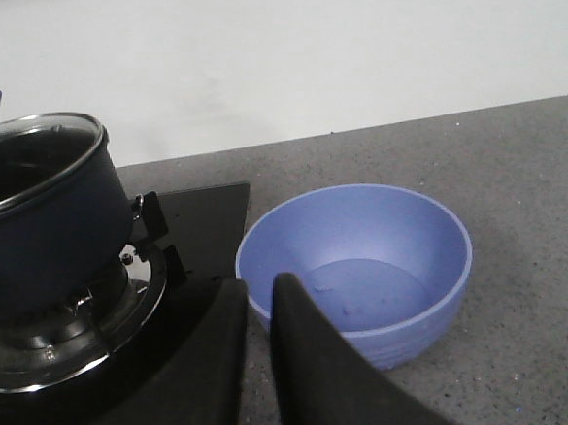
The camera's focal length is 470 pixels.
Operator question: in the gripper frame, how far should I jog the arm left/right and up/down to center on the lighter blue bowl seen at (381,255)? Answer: 9.9 cm right; 11.8 cm down.
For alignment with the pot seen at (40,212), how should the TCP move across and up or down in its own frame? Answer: 13.8 cm left; 5.3 cm down.
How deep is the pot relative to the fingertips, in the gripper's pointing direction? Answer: 18.1 cm.
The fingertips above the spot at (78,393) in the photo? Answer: Yes.
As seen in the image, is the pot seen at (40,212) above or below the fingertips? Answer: Above.
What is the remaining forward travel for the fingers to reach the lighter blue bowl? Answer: 23.5 cm.
